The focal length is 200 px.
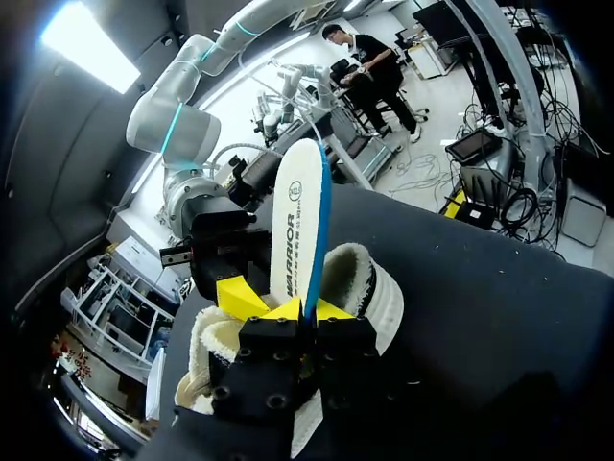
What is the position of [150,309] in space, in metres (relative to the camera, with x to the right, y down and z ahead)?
(-2.681, 1.420, 2.424)

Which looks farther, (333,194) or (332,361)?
(333,194)

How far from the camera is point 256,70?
11.629ft

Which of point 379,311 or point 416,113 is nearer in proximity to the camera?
point 379,311

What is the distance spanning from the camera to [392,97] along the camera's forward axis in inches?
62.48

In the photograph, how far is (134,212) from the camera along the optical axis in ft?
11.736

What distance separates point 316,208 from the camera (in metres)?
0.105

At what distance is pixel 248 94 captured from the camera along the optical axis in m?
3.651

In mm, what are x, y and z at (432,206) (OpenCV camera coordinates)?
(757, -115, 1079)

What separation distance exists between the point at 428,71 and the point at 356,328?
4151 mm

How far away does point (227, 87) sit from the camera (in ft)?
11.462

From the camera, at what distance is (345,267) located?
14.3cm

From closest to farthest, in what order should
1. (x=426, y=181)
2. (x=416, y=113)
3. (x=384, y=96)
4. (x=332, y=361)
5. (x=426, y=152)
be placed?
1. (x=332, y=361)
2. (x=426, y=181)
3. (x=426, y=152)
4. (x=384, y=96)
5. (x=416, y=113)

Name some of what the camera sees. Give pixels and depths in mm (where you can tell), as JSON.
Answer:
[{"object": "table", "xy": [499, 318]}, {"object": "shoe", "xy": [374, 289]}, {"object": "insole", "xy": [298, 212], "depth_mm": 118}]

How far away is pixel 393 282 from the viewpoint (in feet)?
0.432

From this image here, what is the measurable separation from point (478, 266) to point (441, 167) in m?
1.458

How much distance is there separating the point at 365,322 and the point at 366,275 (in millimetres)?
46

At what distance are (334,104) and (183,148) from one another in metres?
1.690
